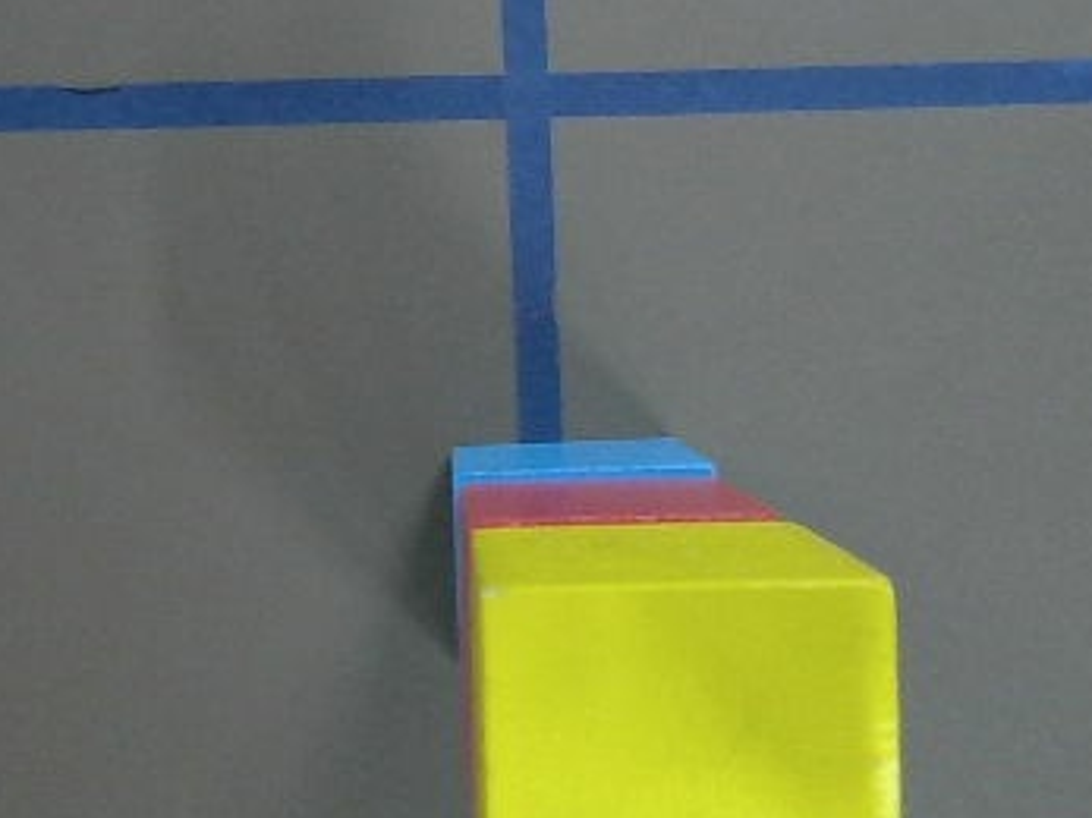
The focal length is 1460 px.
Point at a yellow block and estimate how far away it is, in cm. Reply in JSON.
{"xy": [684, 684], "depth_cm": 18.0}
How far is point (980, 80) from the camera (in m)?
0.333
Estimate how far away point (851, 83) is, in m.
0.332
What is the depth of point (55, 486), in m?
0.318
